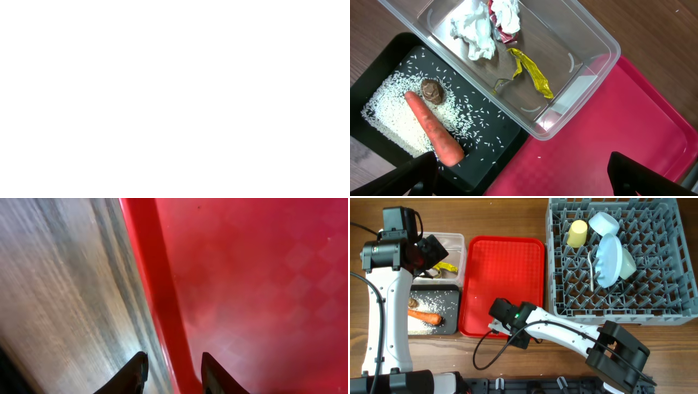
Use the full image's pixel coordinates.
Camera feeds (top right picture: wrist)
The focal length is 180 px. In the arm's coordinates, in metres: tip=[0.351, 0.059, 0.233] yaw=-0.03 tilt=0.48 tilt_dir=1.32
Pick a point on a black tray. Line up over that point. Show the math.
Black tray: at (382, 60)
Where the gripper would land: (509, 117)
Offset right in the picture: about -0.207 m
Offset up in the picture: about 0.095 m
Picture right, in the arm's axes = (cos(yaw), sin(yaw)) = (cos(-0.03), sin(-0.03)) = (1.000, -0.030)
Picture up, in the arm's axes = (-sin(yaw), cos(yaw)) = (0.030, 1.000)
Move = offset right * picture right + offset up * picture up = -0.207 * (1.000, -0.030) + 0.095 * (0.030, 1.000) = (-0.204, 0.101) m
New position = tip + move = (0.351, 0.059) + (-0.204, 0.101) = (0.147, 0.160) m
Length of the move = sqrt((-0.204)^2 + 0.101^2) = 0.228 m
Lined up before the move (within 0.02 m)? 0.228 >= 0.02, so no
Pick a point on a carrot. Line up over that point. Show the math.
Carrot: at (434, 131)
Where the gripper would land: (509, 117)
Offset right in the picture: about -0.126 m
Offset up in the picture: about -0.021 m
Picture right, in the arm's axes = (cos(yaw), sin(yaw)) = (cos(-0.03), sin(-0.03)) = (1.000, -0.030)
Picture up, in the arm's axes = (-sin(yaw), cos(yaw)) = (0.030, 1.000)
Move = offset right * picture right + offset up * picture up = -0.126 * (1.000, -0.030) + (-0.021) * (0.030, 1.000) = (-0.127, -0.017) m
New position = tip + move = (0.351, 0.059) + (-0.127, -0.017) = (0.224, 0.042) m
Length of the move = sqrt((-0.127)^2 + (-0.017)^2) = 0.128 m
Lined up before the move (within 0.02 m)? 0.128 >= 0.02, so no
